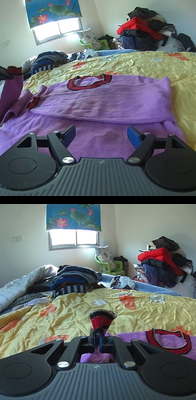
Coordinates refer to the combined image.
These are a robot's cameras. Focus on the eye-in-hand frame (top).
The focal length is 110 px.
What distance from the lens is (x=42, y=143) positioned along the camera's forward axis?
0.273 ft

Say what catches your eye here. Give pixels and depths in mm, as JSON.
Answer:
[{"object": "purple sweater", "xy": [103, 99], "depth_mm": 263}, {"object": "yellow bedspread", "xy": [193, 90], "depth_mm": 218}]

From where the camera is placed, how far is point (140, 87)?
27.8 centimetres

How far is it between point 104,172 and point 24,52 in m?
2.370

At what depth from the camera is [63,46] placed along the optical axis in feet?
7.145

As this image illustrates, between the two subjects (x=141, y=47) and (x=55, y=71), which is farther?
(x=141, y=47)

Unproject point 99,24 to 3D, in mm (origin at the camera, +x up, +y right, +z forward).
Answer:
(1949, 12, 2518)

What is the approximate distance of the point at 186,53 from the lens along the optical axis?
48.8 centimetres

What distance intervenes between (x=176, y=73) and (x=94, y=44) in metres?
2.103

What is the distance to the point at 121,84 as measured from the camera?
11.86 inches

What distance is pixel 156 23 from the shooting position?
120.6 cm

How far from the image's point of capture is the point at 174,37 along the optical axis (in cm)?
126.4

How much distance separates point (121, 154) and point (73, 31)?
270.8 cm

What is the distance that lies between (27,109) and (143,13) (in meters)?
1.803

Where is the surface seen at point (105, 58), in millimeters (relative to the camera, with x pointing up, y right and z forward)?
(251, 48, 679)

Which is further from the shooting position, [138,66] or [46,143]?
[138,66]

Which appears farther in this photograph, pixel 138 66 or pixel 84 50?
pixel 84 50

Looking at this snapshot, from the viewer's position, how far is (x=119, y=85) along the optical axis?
299mm
